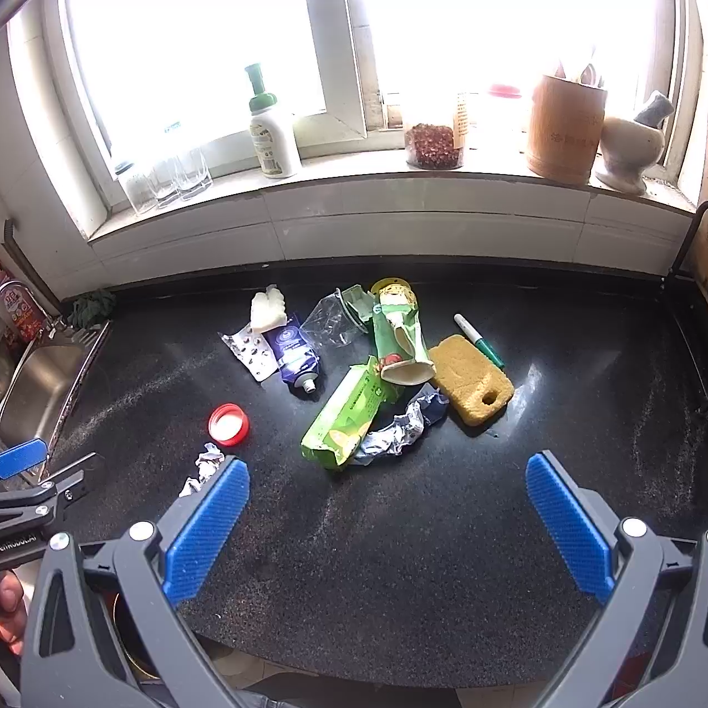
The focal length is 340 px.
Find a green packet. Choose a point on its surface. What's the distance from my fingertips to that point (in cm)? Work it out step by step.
Where the fingertips would meet: at (392, 457), depth: about 12.9 cm
Green packet: at (351, 419), depth: about 33.1 cm
Forward = object depth - fingertip depth = 33.1 - 12.9 = 20.2 cm
Right of the fingertips: about -3.9 cm
Down from the fingertips: about 1.9 cm
Total distance = sqrt(forward^2 + right^2 + down^2) = sqrt(20.2^2 + (-3.9)^2 + 1.9^2) = 20.7 cm
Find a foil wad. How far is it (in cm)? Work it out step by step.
Location: (403, 430)
Opposite edges: (360, 466), (443, 394)
Span in pixels = sqrt((443 - 360)^2 + (466 - 394)^2) = 110 px
Real span: about 11.4 cm
Distance = focal length * real span / span in pixels = 340 * 11.4 / 110 = 35.2 cm
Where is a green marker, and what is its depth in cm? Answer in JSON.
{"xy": [478, 341], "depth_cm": 41.1}
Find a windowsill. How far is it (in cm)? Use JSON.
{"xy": [350, 164], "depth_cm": 40.1}
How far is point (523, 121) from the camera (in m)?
0.35
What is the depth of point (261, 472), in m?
0.35
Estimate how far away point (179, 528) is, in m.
0.07
